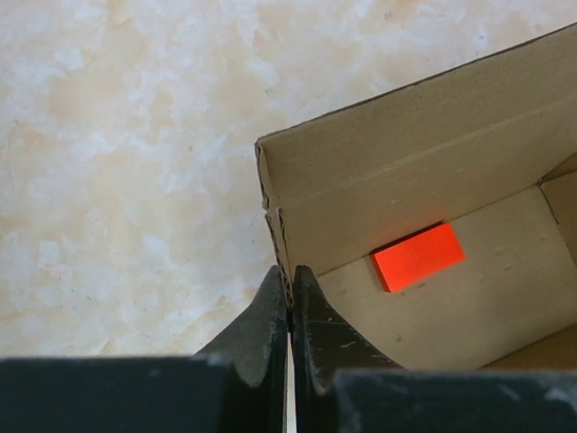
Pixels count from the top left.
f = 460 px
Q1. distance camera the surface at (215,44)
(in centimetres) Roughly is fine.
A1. roughly 31 cm

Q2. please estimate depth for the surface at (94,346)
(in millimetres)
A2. roughly 271 mm

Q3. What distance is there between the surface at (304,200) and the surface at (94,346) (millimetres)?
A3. roughly 188 mm

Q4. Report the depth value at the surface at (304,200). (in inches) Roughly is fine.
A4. roughly 6 in

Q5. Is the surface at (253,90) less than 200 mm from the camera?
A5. no

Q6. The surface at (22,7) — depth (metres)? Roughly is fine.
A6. roughly 0.31 m

